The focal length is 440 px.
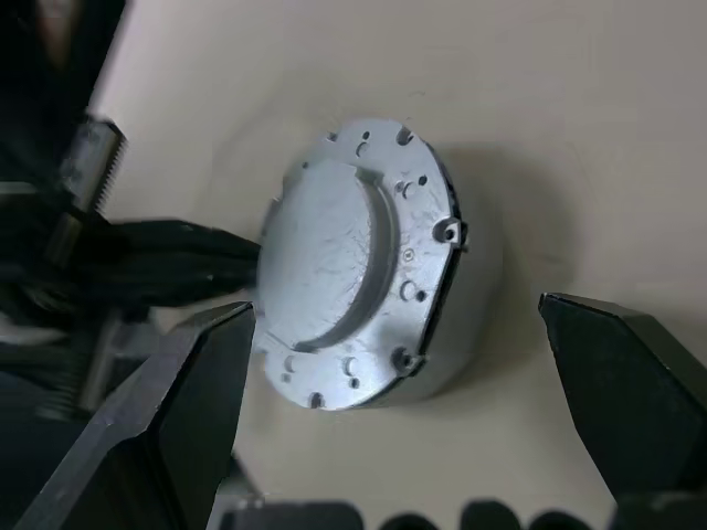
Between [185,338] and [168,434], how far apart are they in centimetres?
1.8

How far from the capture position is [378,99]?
197mm

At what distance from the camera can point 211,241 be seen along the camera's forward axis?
0.176 m

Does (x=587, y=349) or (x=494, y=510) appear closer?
(x=494, y=510)

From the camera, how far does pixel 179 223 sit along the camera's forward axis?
180 mm

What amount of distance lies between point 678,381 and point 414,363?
0.191ft

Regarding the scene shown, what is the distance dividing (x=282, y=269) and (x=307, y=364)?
0.111 ft

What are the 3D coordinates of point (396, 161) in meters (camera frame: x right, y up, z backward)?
(0.014, 0.030, -0.130)

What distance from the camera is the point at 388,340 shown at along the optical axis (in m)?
0.119

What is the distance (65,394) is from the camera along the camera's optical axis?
0.170 m

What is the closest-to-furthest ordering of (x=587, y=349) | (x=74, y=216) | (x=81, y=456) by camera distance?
(x=81, y=456) → (x=587, y=349) → (x=74, y=216)

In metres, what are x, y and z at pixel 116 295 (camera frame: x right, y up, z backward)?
(-0.089, -0.012, -0.166)

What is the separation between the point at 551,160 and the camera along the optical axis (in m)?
0.135

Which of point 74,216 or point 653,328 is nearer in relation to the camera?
point 653,328

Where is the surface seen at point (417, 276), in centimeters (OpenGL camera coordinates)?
(1.8, -0.3, -11.6)

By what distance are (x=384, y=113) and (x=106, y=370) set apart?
0.529 ft

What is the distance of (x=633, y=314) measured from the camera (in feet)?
0.261

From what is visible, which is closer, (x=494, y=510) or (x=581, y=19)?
(x=494, y=510)

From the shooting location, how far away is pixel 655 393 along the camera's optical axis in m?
0.066

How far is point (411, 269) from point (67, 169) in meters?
0.150

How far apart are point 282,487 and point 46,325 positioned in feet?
0.388

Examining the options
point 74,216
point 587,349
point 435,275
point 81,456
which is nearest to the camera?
point 81,456

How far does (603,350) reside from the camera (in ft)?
0.261
